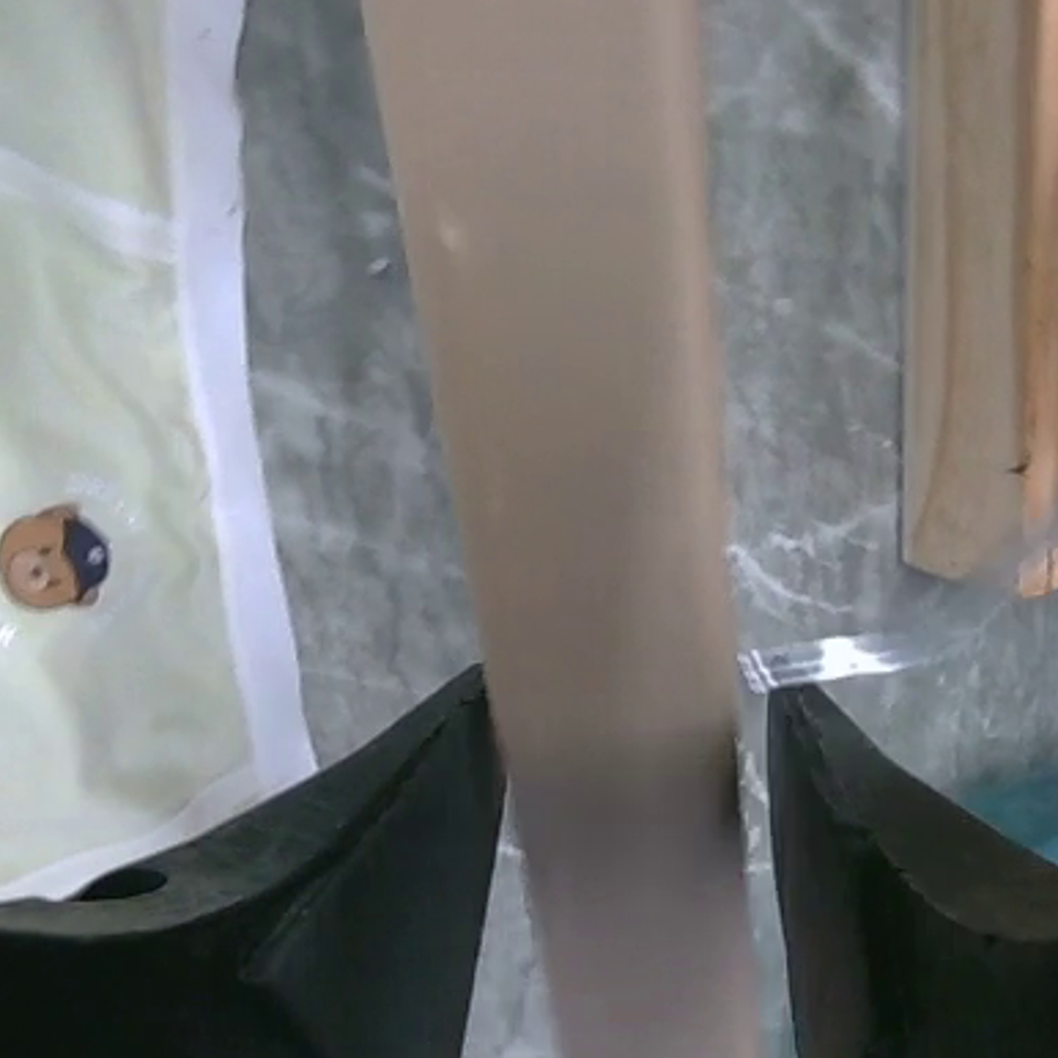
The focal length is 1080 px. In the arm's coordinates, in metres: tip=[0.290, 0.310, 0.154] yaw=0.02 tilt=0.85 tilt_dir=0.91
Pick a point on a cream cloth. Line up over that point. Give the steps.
Cream cloth: at (20, 711)
Where the gripper would land: (632, 689)
Gap right in the image ≈ -0.068 m
Gap up in the image ≈ -0.035 m
Image right, in the arm's axes = (cos(yaw), sin(yaw)) = (cos(0.02), sin(0.02)) = (1.000, 0.020)
Image up, in the arm's axes = (-sin(yaw), cos(yaw)) = (-0.020, 1.000)
Move = gap right × image right + gap up × image up = -0.068 × (1.000, 0.020) + (-0.035) × (-0.020, 1.000) = (-0.067, -0.036) m
Target = tip + move = (0.290, 0.310) + (-0.067, -0.036) = (0.223, 0.274) m
Length of the move = √((-0.067)² + (-0.036)²) = 0.076 m
Already lined up (within 0.02 m)? 0.076 ≥ 0.02, so no
